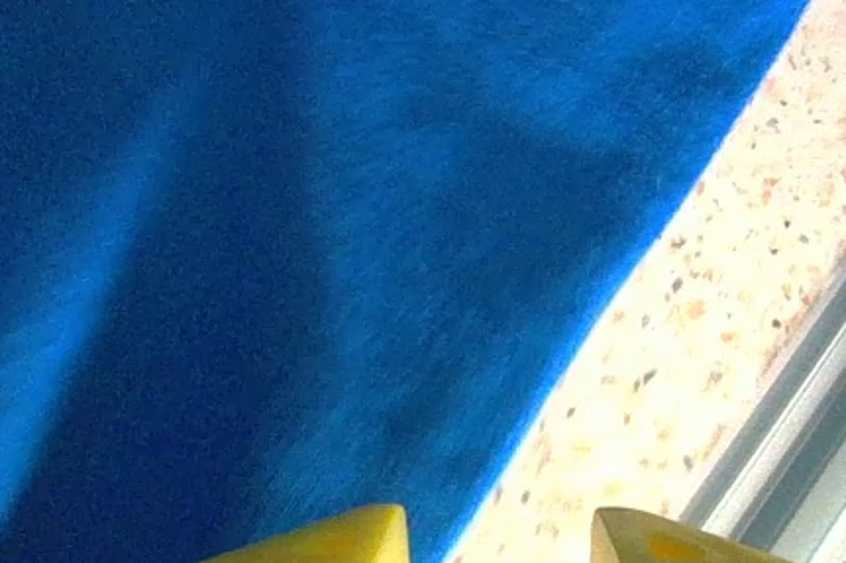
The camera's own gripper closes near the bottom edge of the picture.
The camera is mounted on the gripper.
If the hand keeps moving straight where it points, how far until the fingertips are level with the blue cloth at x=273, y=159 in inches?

The blue cloth is 0.9 in ahead.

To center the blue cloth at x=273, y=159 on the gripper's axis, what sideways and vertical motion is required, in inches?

The gripper should go 1.1 in left and 1.6 in up.

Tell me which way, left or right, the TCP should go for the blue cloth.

left

